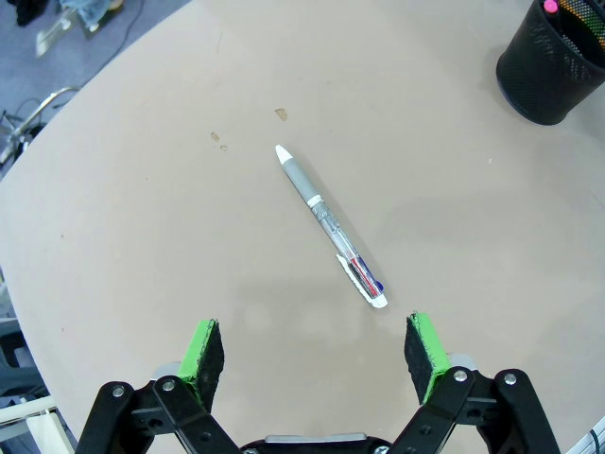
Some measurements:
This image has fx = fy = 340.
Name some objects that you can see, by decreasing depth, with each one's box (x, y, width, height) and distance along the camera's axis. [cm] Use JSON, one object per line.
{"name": "white and gray pen", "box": [275, 145, 113, 163], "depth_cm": 23.1}
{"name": "black mesh pen holder", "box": [496, 0, 109, 125], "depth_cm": 16.2}

